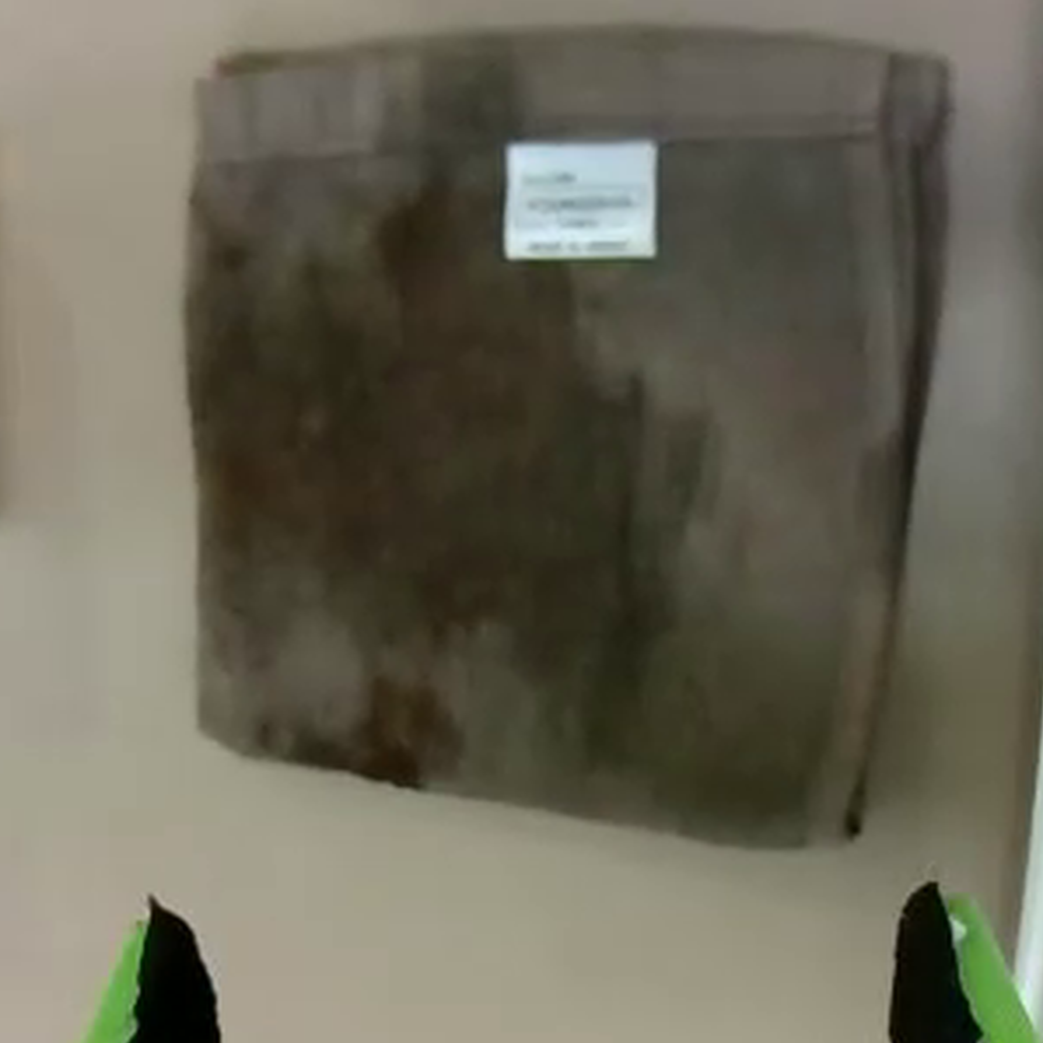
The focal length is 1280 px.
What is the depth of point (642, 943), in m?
0.29
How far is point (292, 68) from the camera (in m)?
0.26
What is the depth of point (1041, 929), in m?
0.22
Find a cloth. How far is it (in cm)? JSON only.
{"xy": [568, 425], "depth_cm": 25.9}
